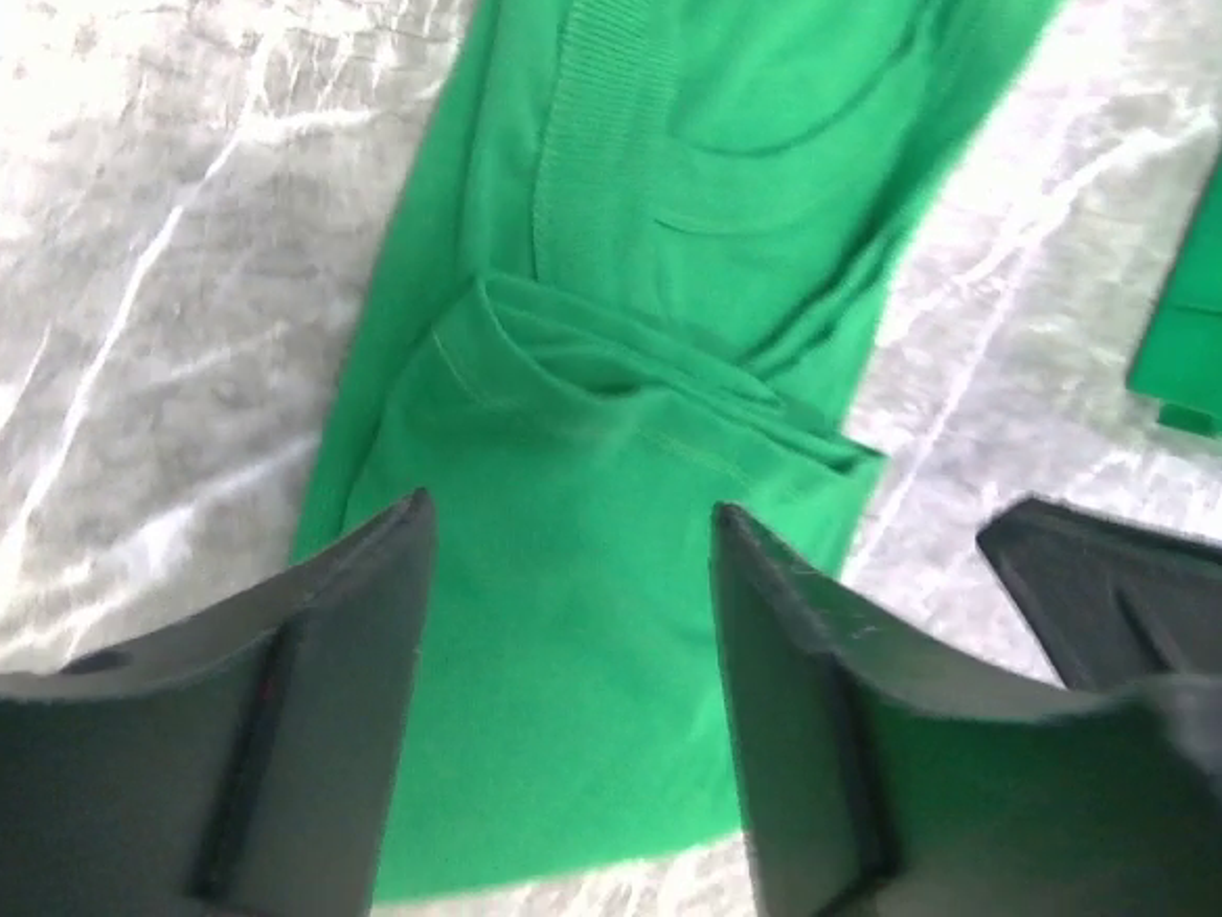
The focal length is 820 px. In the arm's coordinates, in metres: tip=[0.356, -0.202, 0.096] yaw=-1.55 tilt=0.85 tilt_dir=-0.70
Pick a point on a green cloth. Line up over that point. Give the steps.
Green cloth: at (702, 120)
Going straight down, the gripper lands at: (420, 432)
Offset right in the picture ≈ 0.094 m
Offset up in the picture ≈ 0.076 m
Picture right, in the arm's axes = (cos(yaw), sin(yaw)) = (cos(-1.55), sin(-1.55)) = (0.021, -1.000)
Picture up, in the arm's axes = (-sin(yaw), cos(yaw)) = (1.000, 0.021)
Move = offset right × picture right + offset up × picture up = 0.094 × (0.021, -1.000) + 0.076 × (1.000, 0.021) = (0.078, -0.092) m
Target = tip + move = (0.356, -0.202) + (0.078, -0.092) = (0.434, -0.294) m
Length of the move = √(0.078² + (-0.092)²) = 0.121 m
Lined up already (within 0.02 m)? 0.121 ≥ 0.02, so no
